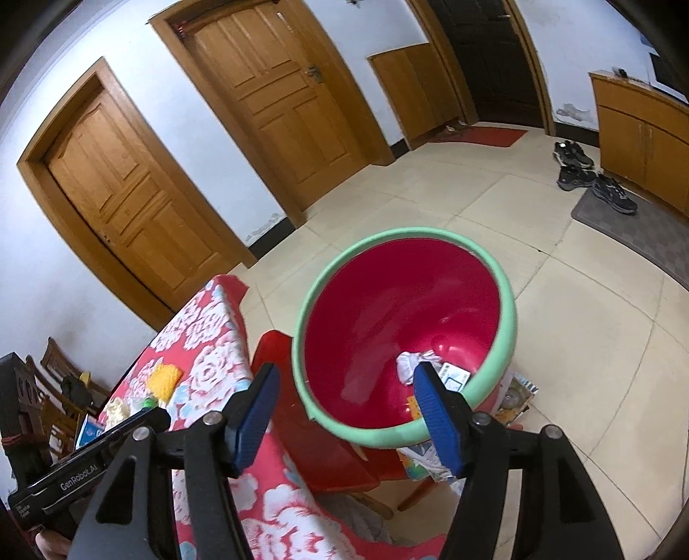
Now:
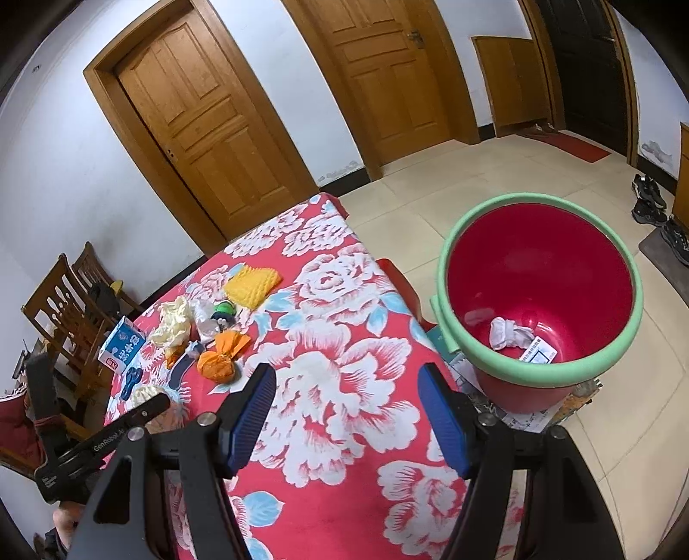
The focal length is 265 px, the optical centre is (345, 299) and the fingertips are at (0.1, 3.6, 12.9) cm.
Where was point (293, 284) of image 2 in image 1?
[188, 377]
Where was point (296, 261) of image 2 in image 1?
[191, 354]
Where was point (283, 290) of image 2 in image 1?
[183, 383]
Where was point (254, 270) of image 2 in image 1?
[163, 367]
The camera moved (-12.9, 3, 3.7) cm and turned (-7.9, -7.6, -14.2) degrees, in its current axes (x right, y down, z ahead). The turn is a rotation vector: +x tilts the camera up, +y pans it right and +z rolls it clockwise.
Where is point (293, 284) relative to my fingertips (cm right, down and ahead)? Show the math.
Match in image 1: (188, 377)
Lens distortion: too large to triangulate
Estimated depth ≈ 31.5 cm
Right of the camera = (x - centre x) × depth / focal length = (293 - 345) × 31.5 / 265 = -6.2 cm
Down from the camera = (y - centre y) × depth / focal length = (284 - 299) × 31.5 / 265 = -1.8 cm
From the fingertips = (right, down, depth) - fingertips = (-6.2, -1.8, 31.5) - (0.1, 3.6, 12.9) = (-6.3, -5.4, 18.6) cm
Between the fingers? no
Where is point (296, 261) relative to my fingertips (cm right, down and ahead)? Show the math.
Match in image 1: (191, 354)
Lens distortion: too large to triangulate
Estimated depth ≈ 34.8 cm
Right of the camera ≈ -6.6 cm
Down from the camera ≈ -5.1 cm
From the fingertips = (right, down, depth) - fingertips = (-6.6, -5.1, 34.8) - (0.1, 3.6, 12.9) = (-6.7, -8.7, 21.9) cm
Between the fingers? no
